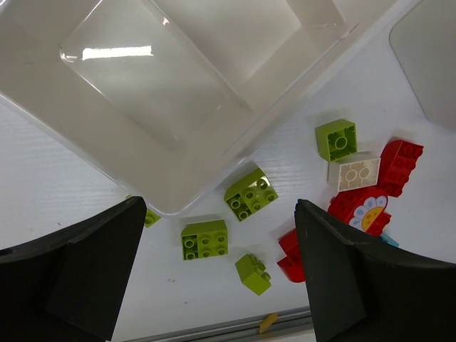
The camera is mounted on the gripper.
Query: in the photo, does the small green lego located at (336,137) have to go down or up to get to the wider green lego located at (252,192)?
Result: down
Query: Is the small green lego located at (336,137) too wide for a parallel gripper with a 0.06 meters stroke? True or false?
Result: false
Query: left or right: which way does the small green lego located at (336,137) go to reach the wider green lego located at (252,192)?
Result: left
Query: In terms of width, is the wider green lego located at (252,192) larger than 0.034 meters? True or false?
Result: true
